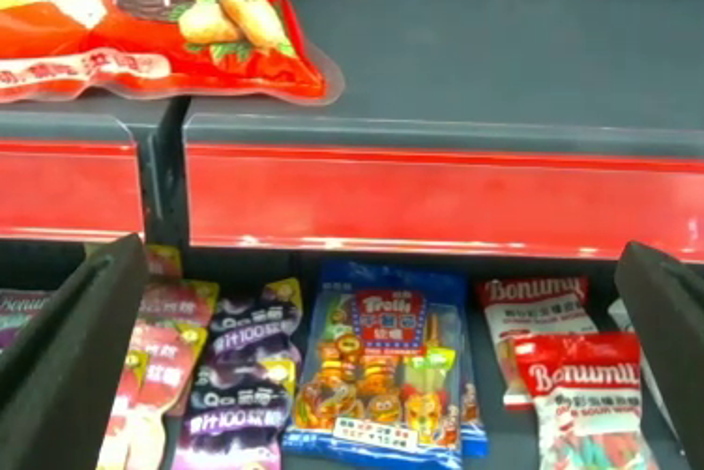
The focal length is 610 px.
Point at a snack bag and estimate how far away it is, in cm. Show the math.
Pixel: (381, 386)
Edges: (310, 354), (459, 379)
Size in the image = √((459 − 310)² + (379 − 354)²) = 151 px
Real size ≈ 12.2 cm
Distance from the camera = focal length × real size / size in the image = 610 × 12.2 / 151 = 49.3 cm
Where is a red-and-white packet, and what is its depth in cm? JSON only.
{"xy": [530, 304], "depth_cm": 54.5}
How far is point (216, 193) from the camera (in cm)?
24.5
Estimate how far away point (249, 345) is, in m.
0.516
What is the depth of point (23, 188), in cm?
25.0
